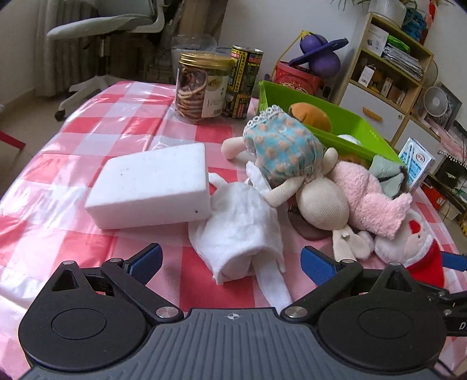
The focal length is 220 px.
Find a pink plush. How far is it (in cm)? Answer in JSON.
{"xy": [373, 212], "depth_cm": 18.4}
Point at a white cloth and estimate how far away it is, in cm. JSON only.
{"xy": [240, 236], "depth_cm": 14.5}
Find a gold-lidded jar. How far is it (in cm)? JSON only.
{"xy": [203, 74], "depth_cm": 27.6}
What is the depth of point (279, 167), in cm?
19.1
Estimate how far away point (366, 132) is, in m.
0.388
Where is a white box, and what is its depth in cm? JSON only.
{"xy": [161, 186], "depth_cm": 14.8}
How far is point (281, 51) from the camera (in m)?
1.079
